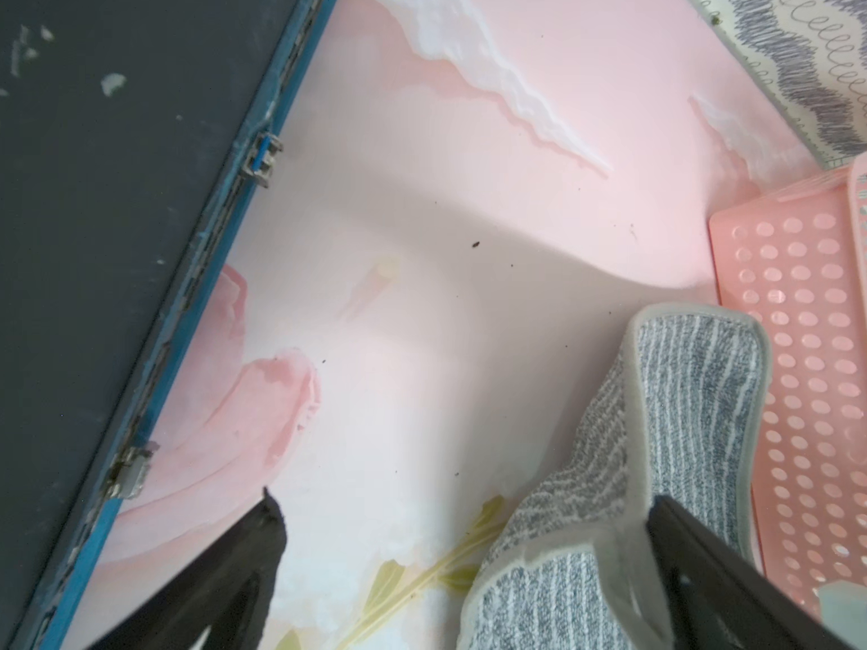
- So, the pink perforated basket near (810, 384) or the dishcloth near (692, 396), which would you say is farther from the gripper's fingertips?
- The pink perforated basket
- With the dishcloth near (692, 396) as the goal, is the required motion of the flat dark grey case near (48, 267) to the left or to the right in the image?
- Right
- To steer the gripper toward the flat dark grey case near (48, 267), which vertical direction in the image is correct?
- Up
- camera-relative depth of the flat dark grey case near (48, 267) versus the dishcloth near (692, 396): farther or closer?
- Closer
